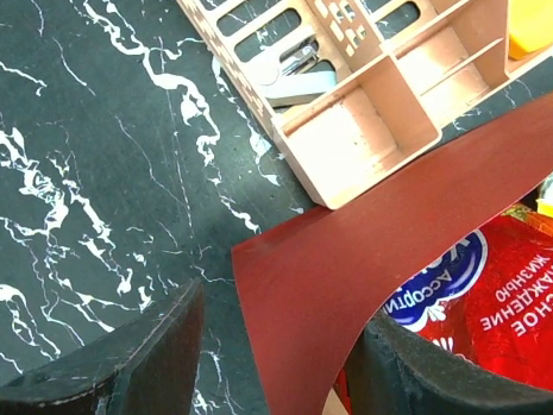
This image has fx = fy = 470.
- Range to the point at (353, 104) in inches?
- 14.7 inches
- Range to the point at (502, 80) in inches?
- 13.6 inches
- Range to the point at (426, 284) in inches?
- 11.4 inches
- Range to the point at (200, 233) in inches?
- 14.9 inches
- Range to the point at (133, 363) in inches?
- 3.2 inches
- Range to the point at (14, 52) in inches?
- 14.5 inches
